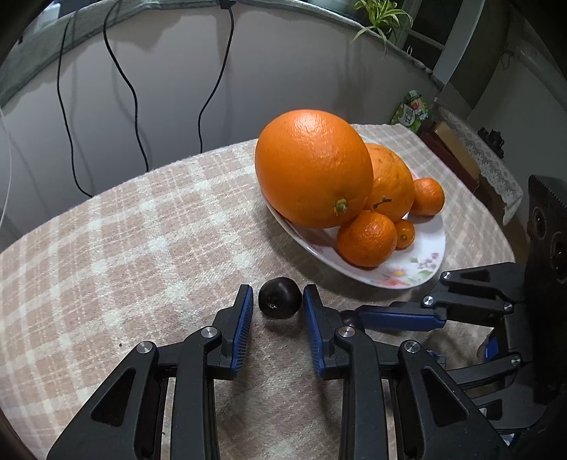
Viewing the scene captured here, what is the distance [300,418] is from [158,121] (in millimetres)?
412

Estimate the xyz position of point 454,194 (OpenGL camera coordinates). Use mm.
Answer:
(305, 71, -284)

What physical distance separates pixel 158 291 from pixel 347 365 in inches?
4.45

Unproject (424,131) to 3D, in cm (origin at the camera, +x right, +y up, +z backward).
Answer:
(57.5, 41.1, -64.9)

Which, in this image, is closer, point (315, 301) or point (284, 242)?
point (315, 301)

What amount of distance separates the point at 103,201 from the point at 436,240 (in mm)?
291

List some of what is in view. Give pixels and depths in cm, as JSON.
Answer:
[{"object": "checked tablecloth", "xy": [124, 248], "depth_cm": 12.5}, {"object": "flowered plate", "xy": [408, 280], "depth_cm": 12.4}, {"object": "small dark round fruit", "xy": [280, 298], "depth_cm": 11.1}]

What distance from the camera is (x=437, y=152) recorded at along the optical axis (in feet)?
2.074

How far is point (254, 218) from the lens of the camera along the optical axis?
16.4 centimetres

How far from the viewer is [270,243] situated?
156 mm

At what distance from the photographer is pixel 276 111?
420 millimetres

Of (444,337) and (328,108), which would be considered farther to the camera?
(328,108)

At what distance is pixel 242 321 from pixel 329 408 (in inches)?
3.22

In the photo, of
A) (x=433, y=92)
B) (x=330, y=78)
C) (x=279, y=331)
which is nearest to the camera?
(x=279, y=331)

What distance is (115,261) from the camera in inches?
4.64

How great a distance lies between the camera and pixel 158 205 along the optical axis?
15.1 cm

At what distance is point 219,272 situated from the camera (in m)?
0.135

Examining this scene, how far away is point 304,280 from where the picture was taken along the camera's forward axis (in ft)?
0.475
